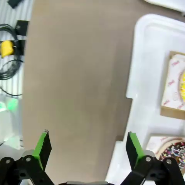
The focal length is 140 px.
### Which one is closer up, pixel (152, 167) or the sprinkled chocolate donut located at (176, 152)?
pixel (152, 167)

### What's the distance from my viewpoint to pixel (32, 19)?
30.2 cm

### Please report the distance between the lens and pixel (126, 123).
31.3 cm

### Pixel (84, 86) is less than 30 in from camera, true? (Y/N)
Y

